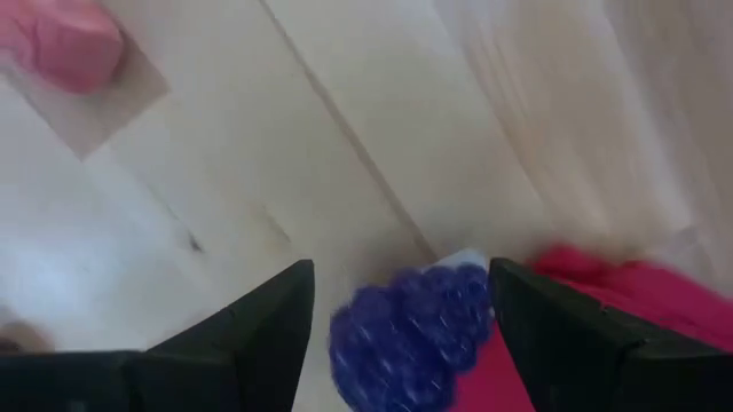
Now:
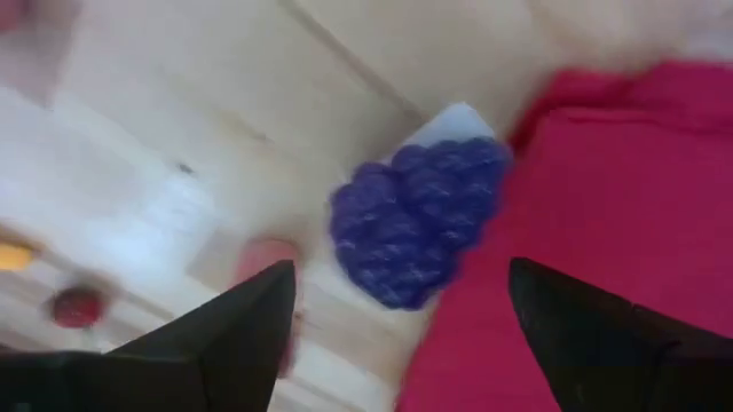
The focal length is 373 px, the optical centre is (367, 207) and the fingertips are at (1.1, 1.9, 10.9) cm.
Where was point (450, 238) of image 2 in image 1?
[445, 361]
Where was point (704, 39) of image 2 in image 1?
[660, 248]
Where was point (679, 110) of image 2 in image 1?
[644, 301]
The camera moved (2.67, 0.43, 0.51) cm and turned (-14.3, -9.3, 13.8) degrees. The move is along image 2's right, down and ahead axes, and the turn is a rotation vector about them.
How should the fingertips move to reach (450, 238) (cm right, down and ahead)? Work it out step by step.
Match in image 1: (445, 361)
Lens distortion: small
Without the rotation = (445, 361) rotated by (14.3, 9.3, -13.8) degrees = (528, 237)
Disparity in x = 528 - 450 = 78 px
Pixels from centre = 528 - 367 = 161 px
Depth = (focal length · move right - pixels from centre · move ahead) / disparity = (373 · 2.67 - 161 · 0.51) / 78 = (995.91 - 82.11) / 78 = 913.8 / 78 = 11.7 cm
Right of the camera = (x - centre x) · depth / focal length = (450 - 367) · 11.7 / 373 = 2.6 cm
Down from the camera = (y - centre y) · depth / focal length = (238 - 207) · 11.7 / 373 = 1.0 cm
Offset = (right, down, depth) - fingertips = (2.6, 1.0, 11.7) - (1.1, 1.9, 10.9) = (1.5, -0.9, 0.8) cm
Between the fingers? maybe
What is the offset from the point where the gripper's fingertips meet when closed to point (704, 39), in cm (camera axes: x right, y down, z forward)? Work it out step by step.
Match in image 1: (660, 248)
Lens distortion: small
Without the rotation = (660, 248) rotated by (14.3, 9.3, -13.8) degrees = (774, 60)
Disparity in x = 774 - 704 = 70 px
Pixels from centre = 774 - 367 = 407 px
Depth = (focal length · move right - pixels from centre · move ahead) / disparity = (373 · 2.67 - 407 · 0.51) / 70 = (995.91 - 207.57) / 70 = 788.34 / 70 = 11.3 cm
Right of the camera ≈ 10.4 cm
Down from the camera ≈ -5.2 cm
Offset = (right, down, depth) - fingertips = (10.4, -5.2, 11.3) - (1.1, 1.9, 10.9) = (9.3, -7.1, 0.4) cm
Between the fingers? no
